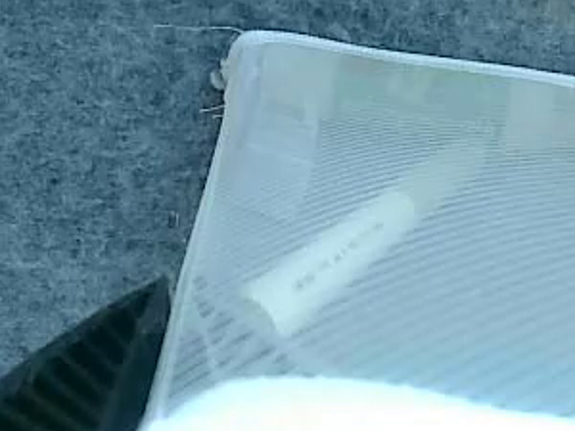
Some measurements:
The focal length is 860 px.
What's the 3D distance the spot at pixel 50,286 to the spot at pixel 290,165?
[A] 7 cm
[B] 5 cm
A
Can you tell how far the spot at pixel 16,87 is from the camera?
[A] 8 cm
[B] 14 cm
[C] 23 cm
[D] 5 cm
C
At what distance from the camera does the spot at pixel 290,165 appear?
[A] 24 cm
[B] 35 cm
A
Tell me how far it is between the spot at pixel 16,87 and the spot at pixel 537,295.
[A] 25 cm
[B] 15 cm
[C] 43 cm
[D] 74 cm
B
